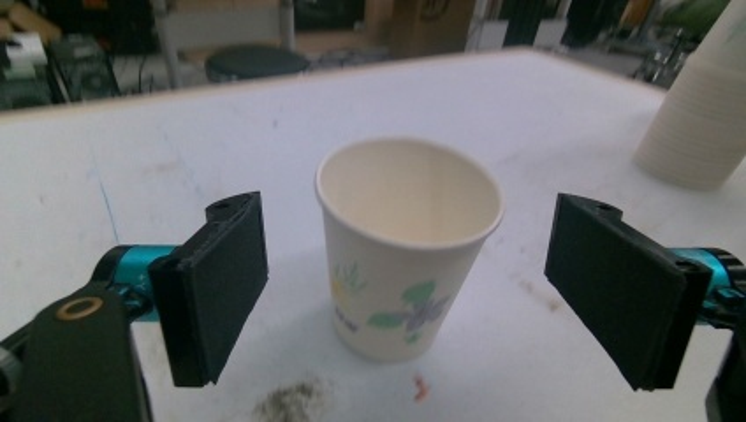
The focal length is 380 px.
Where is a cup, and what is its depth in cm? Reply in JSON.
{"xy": [410, 199], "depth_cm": 17.9}
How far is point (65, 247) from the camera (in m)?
0.213
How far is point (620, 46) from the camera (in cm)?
333.4
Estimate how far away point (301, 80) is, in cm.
45.8
